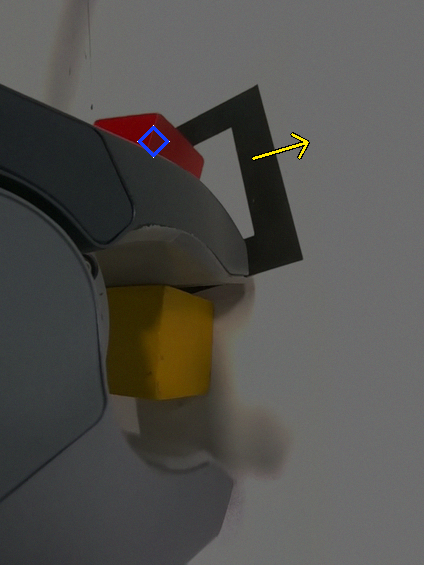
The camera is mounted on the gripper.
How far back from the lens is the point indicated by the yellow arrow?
15.4cm
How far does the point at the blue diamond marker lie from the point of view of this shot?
14.5cm
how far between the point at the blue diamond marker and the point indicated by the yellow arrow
6.9cm
